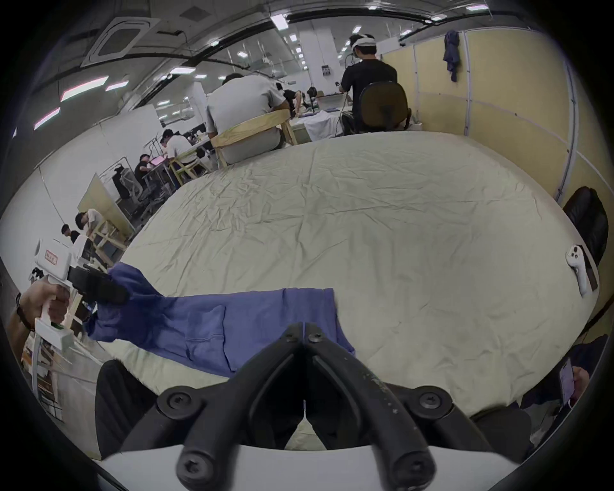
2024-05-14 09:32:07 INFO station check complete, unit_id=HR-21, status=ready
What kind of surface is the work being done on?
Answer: A table covered with pale, wrinkled cloth
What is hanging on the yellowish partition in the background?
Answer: A dark piece of clothing
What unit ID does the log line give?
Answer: HR-21
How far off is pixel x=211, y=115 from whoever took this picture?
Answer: Approx. 88 cm
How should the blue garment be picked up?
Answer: Pinch a loose edge of the fabric gently and lift it slowly so it doesn't bunch up.
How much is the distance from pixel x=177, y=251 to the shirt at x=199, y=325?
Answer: Approx. 33 cm
